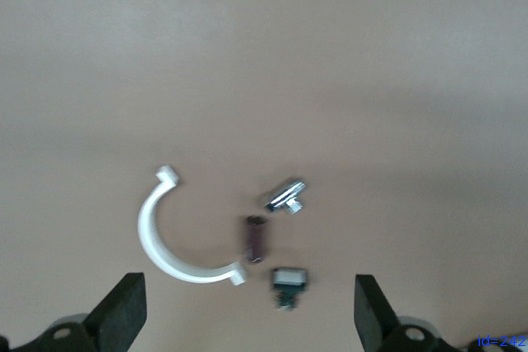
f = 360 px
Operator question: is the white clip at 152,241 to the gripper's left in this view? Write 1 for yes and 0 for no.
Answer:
1
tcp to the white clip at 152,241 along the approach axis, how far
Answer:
0.338 meters
